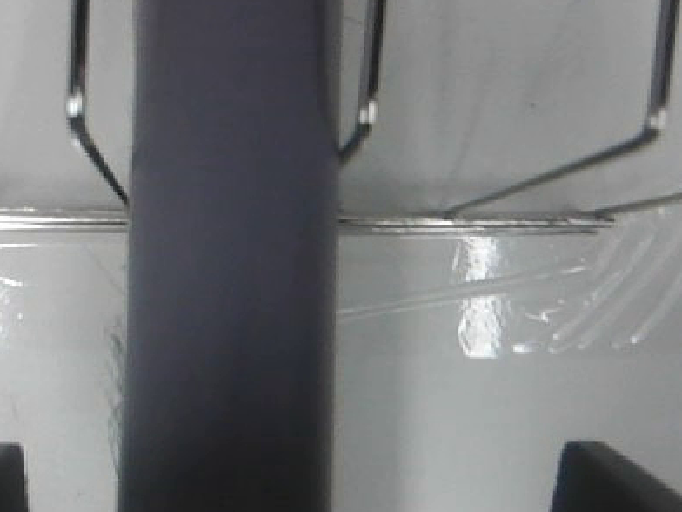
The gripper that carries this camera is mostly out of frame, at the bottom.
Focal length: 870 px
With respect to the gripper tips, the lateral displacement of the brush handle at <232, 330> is 0.007 metres to the left.
